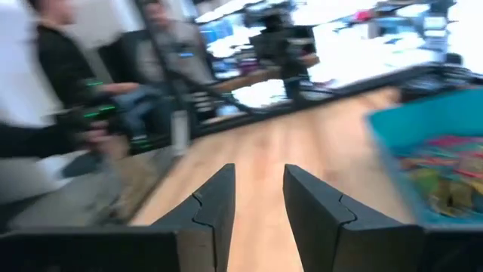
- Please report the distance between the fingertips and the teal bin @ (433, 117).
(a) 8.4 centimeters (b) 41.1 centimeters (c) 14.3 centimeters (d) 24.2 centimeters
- b
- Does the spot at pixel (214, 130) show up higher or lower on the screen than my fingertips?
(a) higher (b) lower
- a
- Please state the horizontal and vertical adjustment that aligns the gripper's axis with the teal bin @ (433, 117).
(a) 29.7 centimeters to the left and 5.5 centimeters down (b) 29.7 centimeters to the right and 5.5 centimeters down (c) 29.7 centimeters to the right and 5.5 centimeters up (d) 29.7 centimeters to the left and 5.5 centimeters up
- b
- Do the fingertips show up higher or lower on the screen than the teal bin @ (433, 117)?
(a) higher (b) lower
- b
